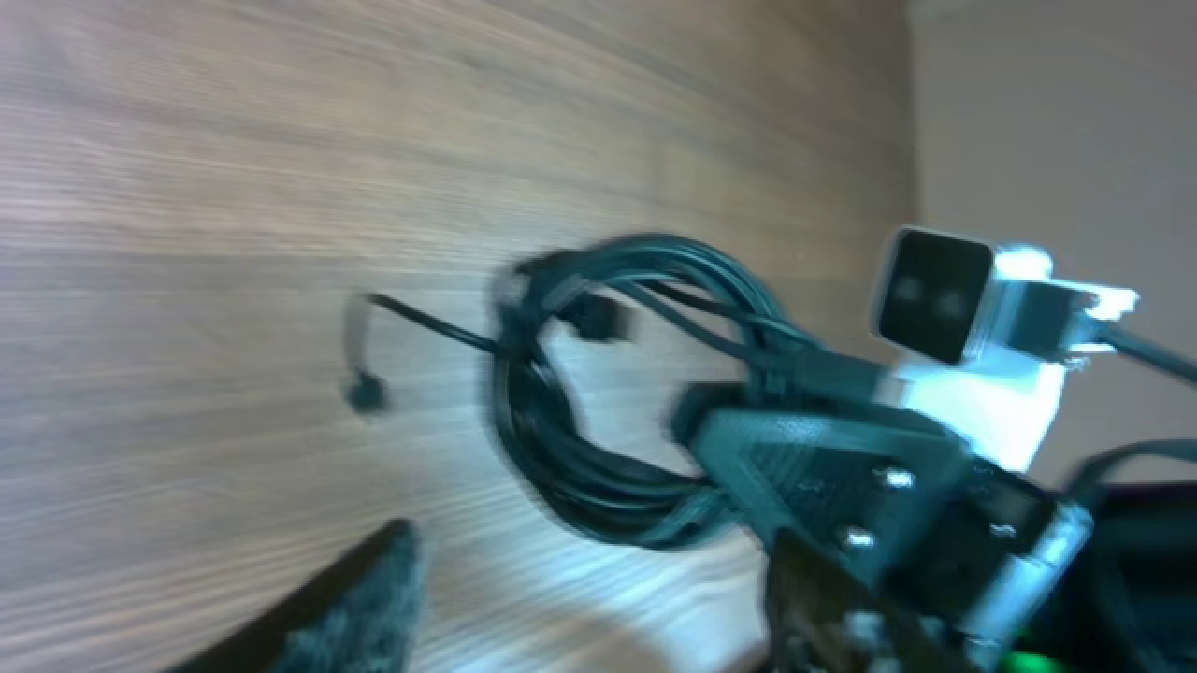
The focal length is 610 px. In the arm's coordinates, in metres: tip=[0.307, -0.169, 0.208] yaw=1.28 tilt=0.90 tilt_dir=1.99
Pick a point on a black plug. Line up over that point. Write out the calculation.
Black plug: at (367, 399)
Spot straight below the gripper: (235, 443)
Offset right in the image ≈ 0.057 m
Offset up in the image ≈ 0.019 m
Image right, in the arm's axes = (cos(yaw), sin(yaw)) = (cos(1.28), sin(1.28)) = (0.287, 0.958)
Image up, in the arm's axes = (-sin(yaw), cos(yaw)) = (-0.958, 0.287)
Move = offset right × image right + offset up × image up = 0.057 × (0.287, 0.958) + 0.019 × (-0.958, 0.287) = (-0.002, 0.060) m
Goal = tip + move = (0.307, -0.169) + (-0.002, 0.060) = (0.305, -0.109) m
Length of the move = √((-0.002)² + 0.060²) = 0.060 m
Lined up before moving (within 0.02 m)? 0.060 ≥ 0.02, so no
